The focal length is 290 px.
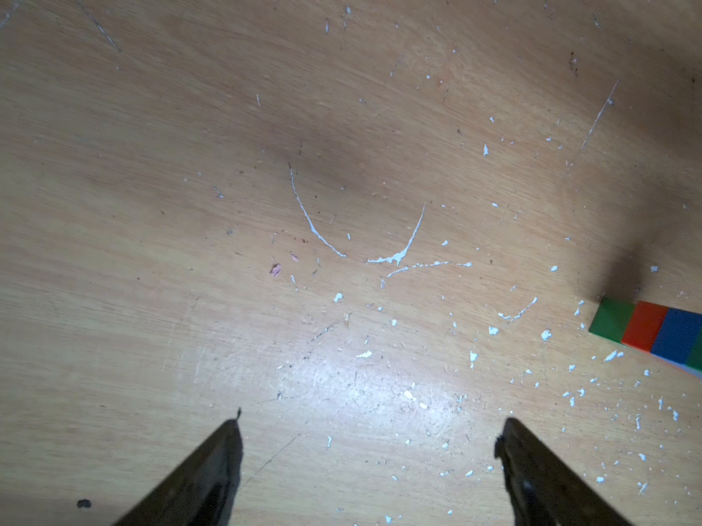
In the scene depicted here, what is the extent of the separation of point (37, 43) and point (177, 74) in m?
0.07

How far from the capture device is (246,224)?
0.651 ft

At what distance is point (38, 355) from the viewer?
18.9 cm

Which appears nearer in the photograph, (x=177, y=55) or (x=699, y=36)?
(x=177, y=55)

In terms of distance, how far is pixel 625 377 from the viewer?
0.859 feet

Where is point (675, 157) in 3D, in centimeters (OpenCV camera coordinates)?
(27.8, -8.5, 24.3)

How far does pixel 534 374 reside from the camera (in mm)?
247

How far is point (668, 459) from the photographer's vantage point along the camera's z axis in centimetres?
28.3

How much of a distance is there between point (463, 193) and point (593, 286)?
0.470ft

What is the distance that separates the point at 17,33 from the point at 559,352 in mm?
417

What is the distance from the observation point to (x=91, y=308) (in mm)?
190

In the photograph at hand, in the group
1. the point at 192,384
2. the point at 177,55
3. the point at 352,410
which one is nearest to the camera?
the point at 177,55

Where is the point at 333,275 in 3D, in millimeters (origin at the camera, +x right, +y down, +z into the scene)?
(-12, 9, 211)

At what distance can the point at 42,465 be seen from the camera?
197 mm

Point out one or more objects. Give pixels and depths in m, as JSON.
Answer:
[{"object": "blue block", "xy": [680, 334], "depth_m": 0.179}]

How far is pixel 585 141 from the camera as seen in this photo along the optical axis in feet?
0.75

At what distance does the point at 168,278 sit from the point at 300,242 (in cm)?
8.7

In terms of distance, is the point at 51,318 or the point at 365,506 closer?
the point at 51,318
